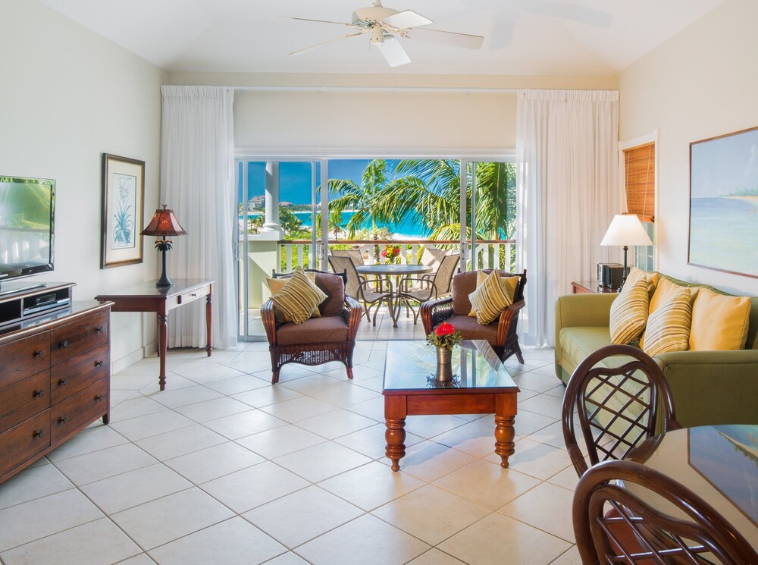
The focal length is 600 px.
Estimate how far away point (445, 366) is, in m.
3.47
